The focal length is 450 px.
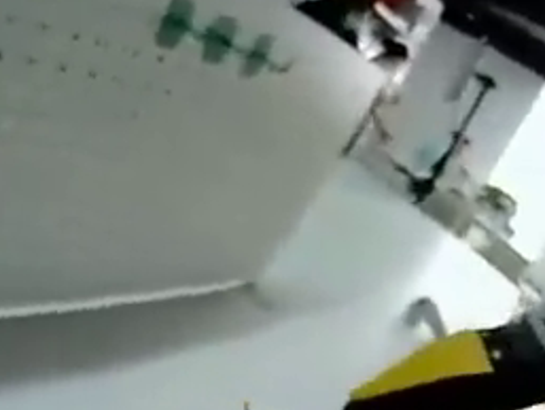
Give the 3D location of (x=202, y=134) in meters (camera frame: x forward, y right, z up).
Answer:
(0.427, -0.067, 0.068)

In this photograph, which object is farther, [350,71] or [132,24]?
[350,71]

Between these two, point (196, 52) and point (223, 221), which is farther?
point (223, 221)

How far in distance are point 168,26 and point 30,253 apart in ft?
0.767

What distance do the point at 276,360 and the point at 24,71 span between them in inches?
17.78

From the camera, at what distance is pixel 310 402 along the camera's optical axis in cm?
52.1

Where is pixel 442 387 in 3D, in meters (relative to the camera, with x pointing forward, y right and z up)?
(0.123, 0.052, -0.055)

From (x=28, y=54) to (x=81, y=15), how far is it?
45 millimetres

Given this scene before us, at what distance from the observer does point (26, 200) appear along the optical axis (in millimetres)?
330

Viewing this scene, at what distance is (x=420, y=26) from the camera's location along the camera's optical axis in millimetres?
4825

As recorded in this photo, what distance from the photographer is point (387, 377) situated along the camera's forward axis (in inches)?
4.99

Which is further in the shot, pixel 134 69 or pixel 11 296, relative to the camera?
pixel 11 296

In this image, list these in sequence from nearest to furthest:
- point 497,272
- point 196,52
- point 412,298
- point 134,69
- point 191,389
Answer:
point 134,69, point 196,52, point 191,389, point 412,298, point 497,272

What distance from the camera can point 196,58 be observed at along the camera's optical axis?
1.198 feet

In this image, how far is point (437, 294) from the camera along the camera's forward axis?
113.1 centimetres

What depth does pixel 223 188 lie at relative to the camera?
0.502 meters

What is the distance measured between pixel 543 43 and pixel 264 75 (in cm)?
554.4

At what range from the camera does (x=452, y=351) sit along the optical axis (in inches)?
5.11

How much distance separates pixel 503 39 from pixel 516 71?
430 millimetres

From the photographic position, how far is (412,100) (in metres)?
5.176

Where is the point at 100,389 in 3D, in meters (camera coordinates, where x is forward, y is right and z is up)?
(0.378, -0.159, -0.175)

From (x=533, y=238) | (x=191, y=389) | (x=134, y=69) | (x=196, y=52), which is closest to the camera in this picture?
(x=134, y=69)

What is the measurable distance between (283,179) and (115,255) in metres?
0.234
